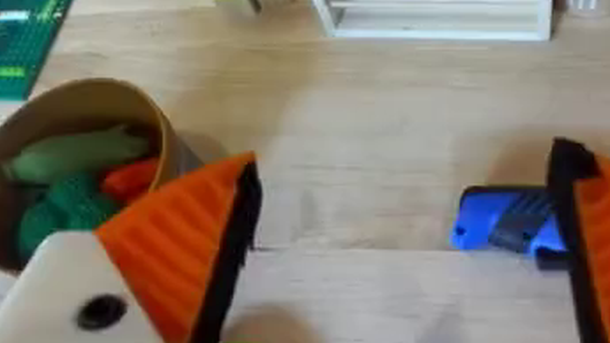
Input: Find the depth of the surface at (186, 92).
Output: That's 56.6 centimetres.
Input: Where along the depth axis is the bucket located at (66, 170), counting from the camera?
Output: The bucket located at (66, 170) sits about 46.5 centimetres away.
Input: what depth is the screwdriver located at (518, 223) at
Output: About 40.1 centimetres.
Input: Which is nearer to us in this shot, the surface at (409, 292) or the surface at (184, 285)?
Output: The surface at (184, 285) is nearer the lens.
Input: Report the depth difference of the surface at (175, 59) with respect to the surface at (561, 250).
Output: By about 19.5 centimetres.
